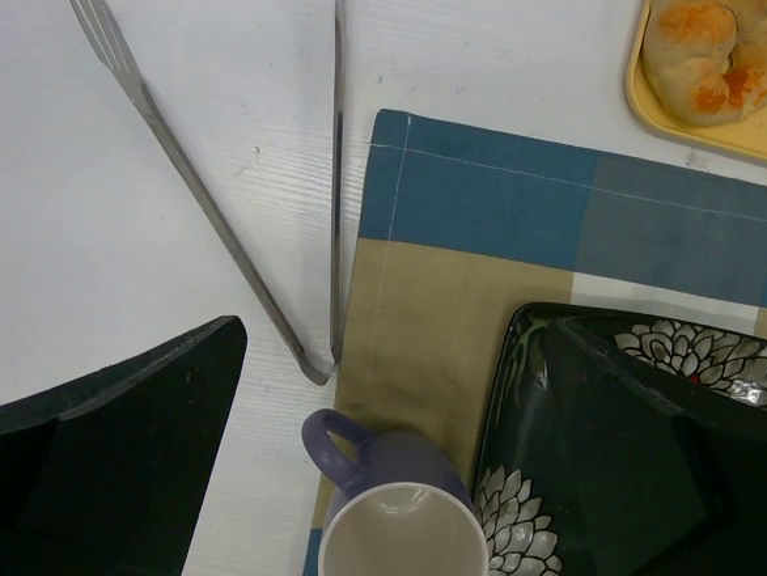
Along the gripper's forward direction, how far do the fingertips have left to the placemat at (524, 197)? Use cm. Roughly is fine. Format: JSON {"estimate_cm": 17}
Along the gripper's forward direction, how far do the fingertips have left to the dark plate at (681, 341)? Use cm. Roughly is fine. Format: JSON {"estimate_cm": 9}
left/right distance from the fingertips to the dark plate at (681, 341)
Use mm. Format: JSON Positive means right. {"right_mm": 178}
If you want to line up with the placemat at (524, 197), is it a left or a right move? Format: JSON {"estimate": "right"}
